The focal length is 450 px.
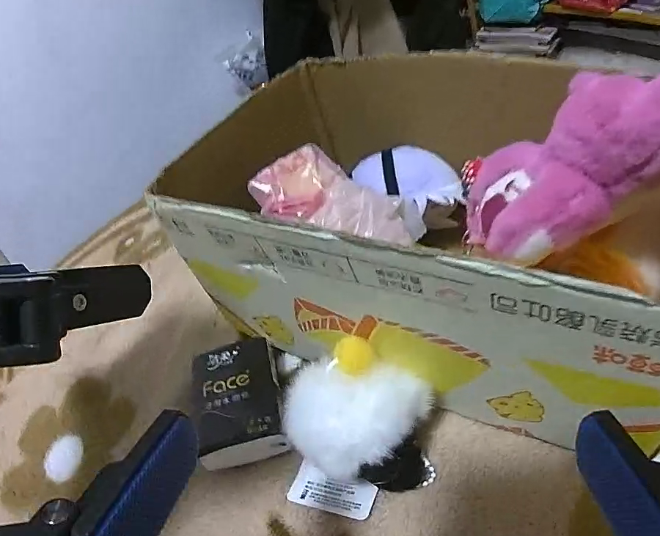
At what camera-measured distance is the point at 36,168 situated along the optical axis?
0.976 m

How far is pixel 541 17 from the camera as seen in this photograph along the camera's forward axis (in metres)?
0.868

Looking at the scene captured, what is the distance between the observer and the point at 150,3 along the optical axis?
986 mm

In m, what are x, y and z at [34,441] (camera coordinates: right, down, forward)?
(-0.214, 0.117, 0.254)

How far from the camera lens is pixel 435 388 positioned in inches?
7.29

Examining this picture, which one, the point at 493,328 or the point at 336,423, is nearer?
the point at 493,328

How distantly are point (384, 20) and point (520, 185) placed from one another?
3.508 ft

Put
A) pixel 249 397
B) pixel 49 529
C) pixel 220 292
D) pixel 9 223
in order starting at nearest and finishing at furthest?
pixel 49 529, pixel 249 397, pixel 220 292, pixel 9 223

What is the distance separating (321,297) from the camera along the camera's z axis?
0.175 metres

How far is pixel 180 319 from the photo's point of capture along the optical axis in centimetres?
30.3

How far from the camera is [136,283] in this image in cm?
15.5

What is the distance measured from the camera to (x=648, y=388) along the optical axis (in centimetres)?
11.2

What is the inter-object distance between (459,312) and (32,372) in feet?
1.144

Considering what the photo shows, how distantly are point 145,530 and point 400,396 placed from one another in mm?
114

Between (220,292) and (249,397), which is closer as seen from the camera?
(249,397)

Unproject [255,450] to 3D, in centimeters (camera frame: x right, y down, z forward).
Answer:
(-3.7, 8.7, 20.3)

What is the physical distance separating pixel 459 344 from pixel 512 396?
0.034 m

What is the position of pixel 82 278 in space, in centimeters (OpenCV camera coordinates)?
(-8.0, 0.3, 13.0)

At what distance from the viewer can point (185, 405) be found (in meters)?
0.248

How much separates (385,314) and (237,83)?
4.126 feet

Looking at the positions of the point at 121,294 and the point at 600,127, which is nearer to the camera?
the point at 600,127

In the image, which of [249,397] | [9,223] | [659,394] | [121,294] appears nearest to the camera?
[659,394]

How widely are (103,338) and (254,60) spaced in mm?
1032
